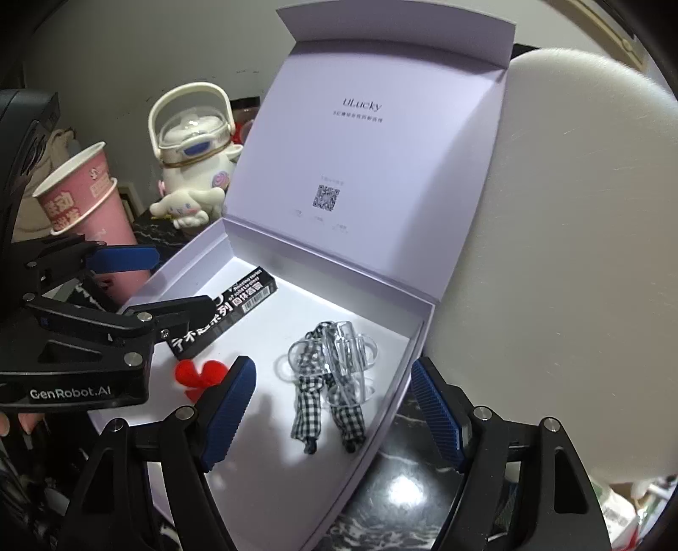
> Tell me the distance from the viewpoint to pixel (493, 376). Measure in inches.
5.6
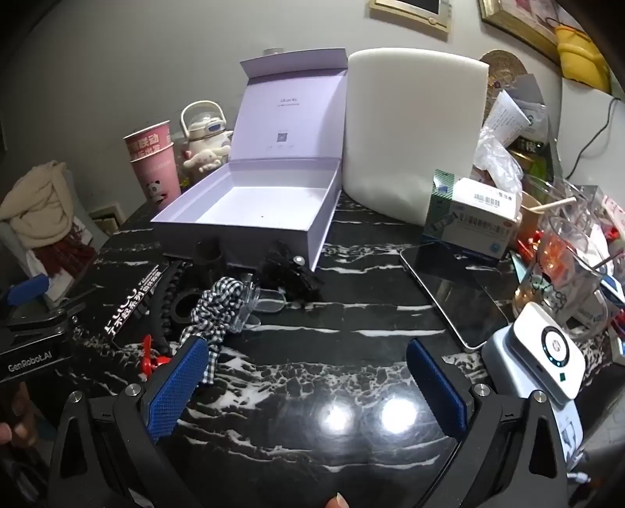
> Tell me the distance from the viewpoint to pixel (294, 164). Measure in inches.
15.8
